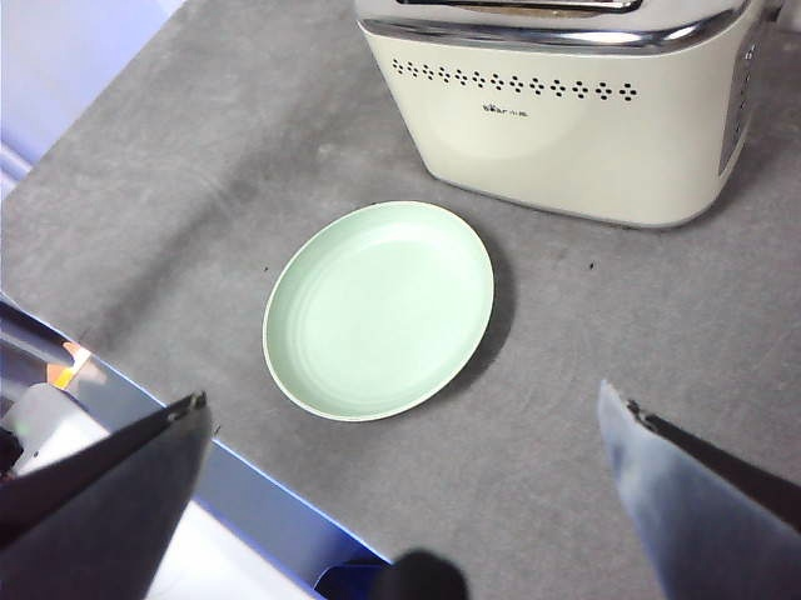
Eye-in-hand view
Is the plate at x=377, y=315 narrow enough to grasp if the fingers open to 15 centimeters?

no

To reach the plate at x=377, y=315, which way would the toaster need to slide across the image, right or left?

left

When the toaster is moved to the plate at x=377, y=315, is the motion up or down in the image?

down

